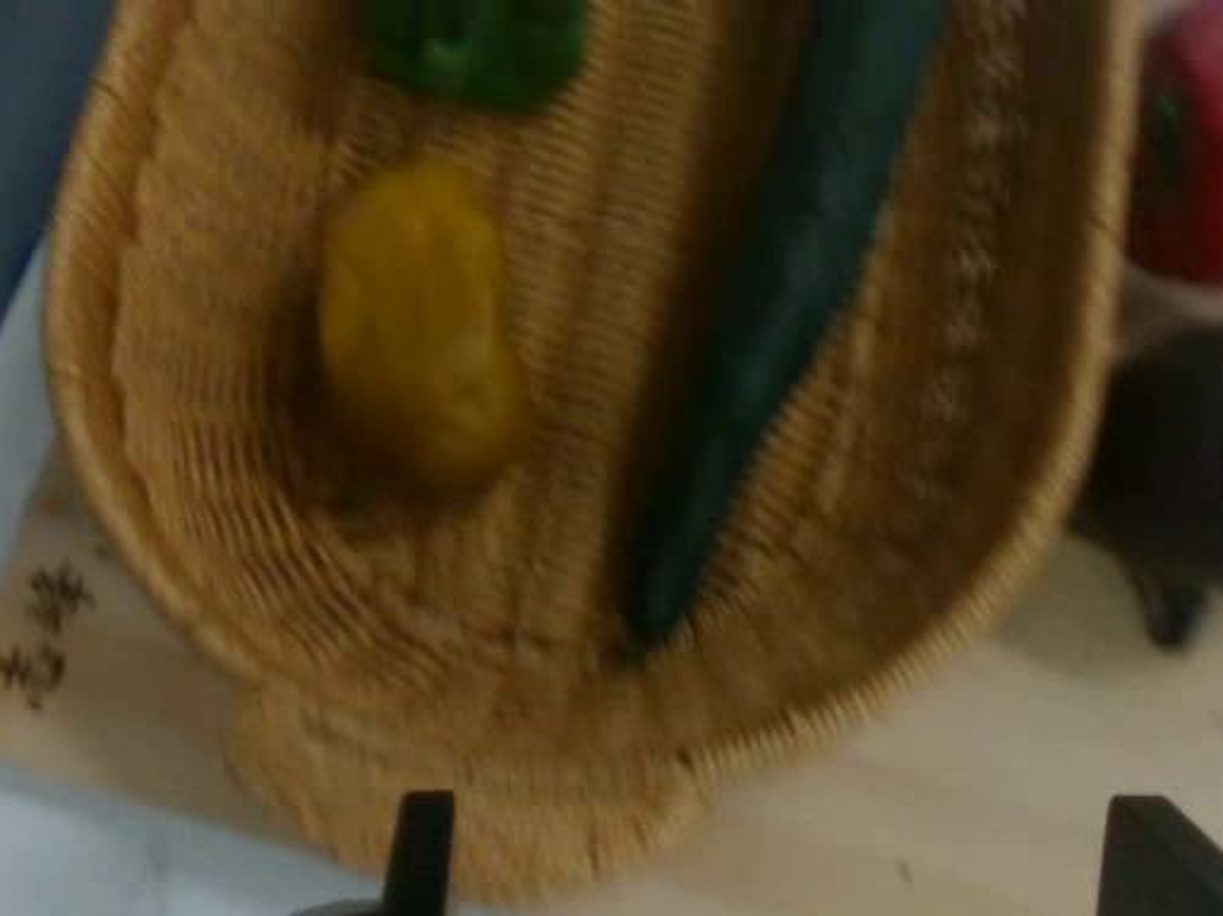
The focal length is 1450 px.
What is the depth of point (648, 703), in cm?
38.0
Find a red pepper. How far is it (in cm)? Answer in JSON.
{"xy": [1214, 193], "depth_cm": 39.8}
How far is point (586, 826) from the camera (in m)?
0.35
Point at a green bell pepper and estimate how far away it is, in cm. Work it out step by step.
Pixel: (495, 53)
Edge pixels: (375, 56), (583, 56)
Size in the image = 583 - 375 = 208 px
Real size: about 6.2 cm
Distance from the camera = focal length * real size / size in the image = 1450 * 6.2 / 208 = 43.2 cm
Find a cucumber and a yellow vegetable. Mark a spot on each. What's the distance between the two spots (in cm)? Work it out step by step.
Cucumber: pixel (869, 49), depth: about 38.5 cm
Yellow vegetable: pixel (425, 382), depth: about 37.9 cm
Offset across the image: about 14.6 cm
Depth offset = 38.5 - 37.9 = 0.6 cm
Distance = sqrt(offset across the image^2 + depth offset^2) = sqrt(14.6^2 + 0.6^2) = 14.6 cm
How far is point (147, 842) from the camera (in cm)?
40.5
